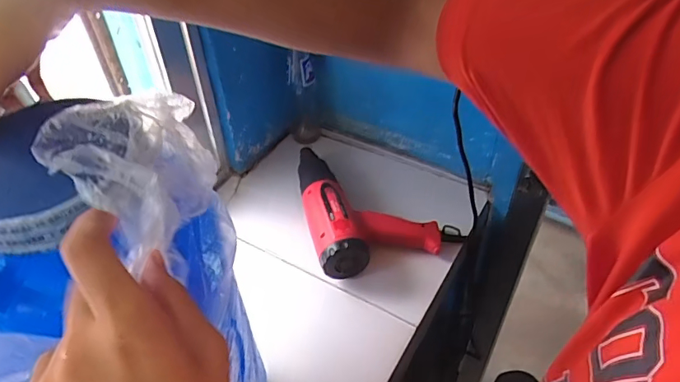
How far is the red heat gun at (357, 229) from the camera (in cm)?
82.7
